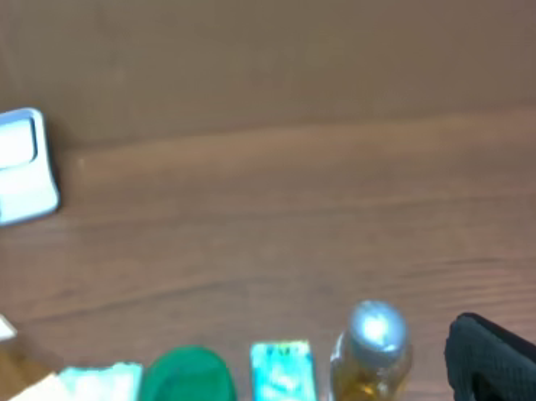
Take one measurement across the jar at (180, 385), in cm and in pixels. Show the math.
True span ~ 6.4 cm
Edge pixels: (142, 385), (233, 385)
Span in the image = 233 - 142 = 91 px
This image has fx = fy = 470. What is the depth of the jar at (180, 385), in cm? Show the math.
Depth = focal length * true span / span in the image = 470 * 6.4 / 91 = 33.1 cm
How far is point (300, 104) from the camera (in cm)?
65.0
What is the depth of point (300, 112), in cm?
65.9
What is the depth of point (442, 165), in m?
0.57
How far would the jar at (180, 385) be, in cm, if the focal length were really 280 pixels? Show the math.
Depth = focal length * true span / span in the image = 280 * 6.4 / 91 = 19.7 cm
